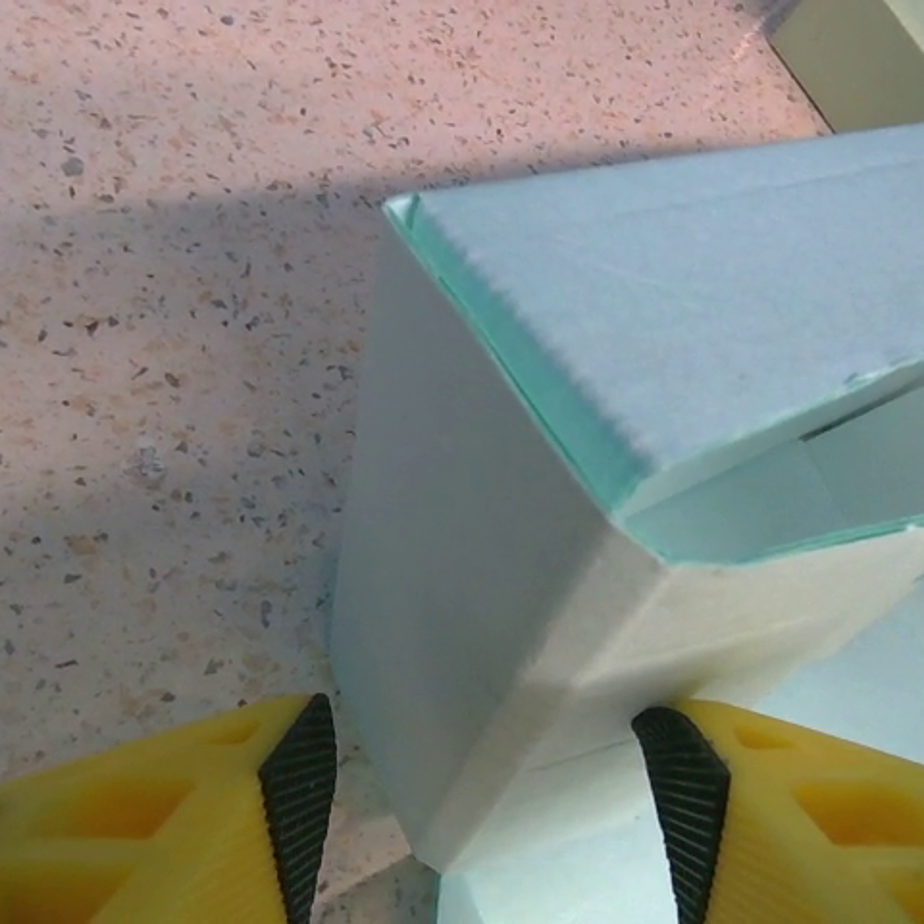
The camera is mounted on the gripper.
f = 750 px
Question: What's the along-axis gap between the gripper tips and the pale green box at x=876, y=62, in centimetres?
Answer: 23.3 cm.

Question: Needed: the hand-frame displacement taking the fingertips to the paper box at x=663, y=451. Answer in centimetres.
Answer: Right: 1.3 cm, up: 4.6 cm and back: 1.3 cm.

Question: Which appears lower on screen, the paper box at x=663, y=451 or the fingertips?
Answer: The fingertips.

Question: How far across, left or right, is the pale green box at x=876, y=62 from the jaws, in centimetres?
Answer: Right: 13.3 cm.

